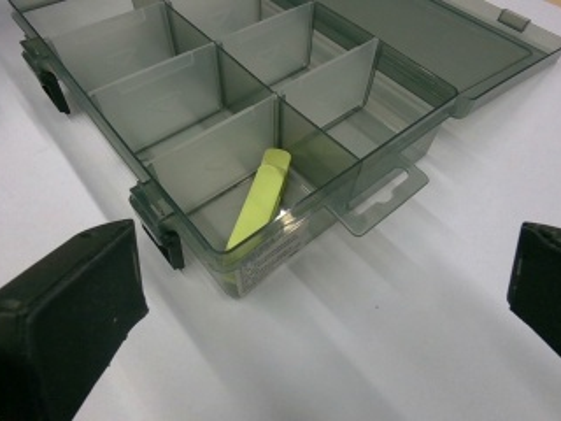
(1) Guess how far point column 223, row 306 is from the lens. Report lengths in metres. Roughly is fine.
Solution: 0.15
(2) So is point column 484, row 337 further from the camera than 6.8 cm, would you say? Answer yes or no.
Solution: Yes.
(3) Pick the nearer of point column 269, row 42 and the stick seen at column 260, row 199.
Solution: stick seen at column 260, row 199
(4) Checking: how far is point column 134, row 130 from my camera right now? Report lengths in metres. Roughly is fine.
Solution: 0.19
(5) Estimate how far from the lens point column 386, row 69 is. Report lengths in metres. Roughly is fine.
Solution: 0.19
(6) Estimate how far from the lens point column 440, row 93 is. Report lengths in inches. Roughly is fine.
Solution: 7
